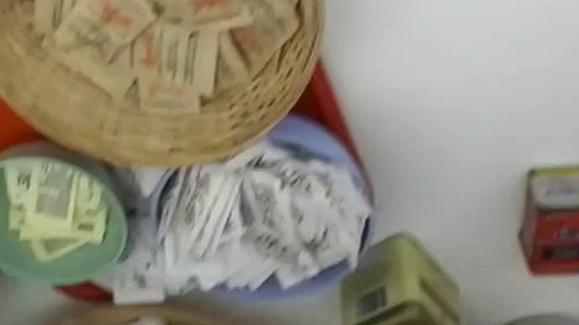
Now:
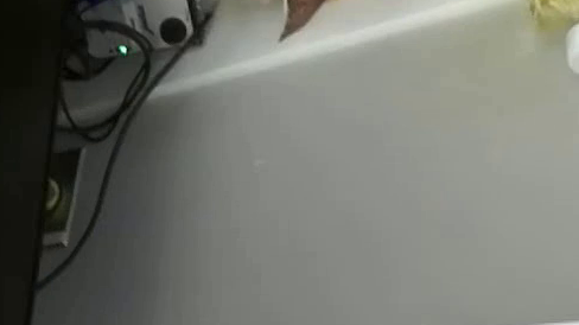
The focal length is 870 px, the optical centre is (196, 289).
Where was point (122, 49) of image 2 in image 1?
out of view
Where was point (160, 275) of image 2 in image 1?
out of view
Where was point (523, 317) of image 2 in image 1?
out of view
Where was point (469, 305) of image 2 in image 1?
out of view
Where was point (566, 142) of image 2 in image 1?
out of view
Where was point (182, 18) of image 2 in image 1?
out of view
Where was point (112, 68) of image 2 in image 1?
out of view
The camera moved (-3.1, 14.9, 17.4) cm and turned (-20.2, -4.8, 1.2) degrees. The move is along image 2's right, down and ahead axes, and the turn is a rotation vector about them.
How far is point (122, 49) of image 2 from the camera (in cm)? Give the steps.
Match in image 1: out of view, so can't triangulate
Depth ≈ 81.7 cm
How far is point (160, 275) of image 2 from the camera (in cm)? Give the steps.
Match in image 1: out of view, so can't triangulate
Depth ≈ 73.4 cm
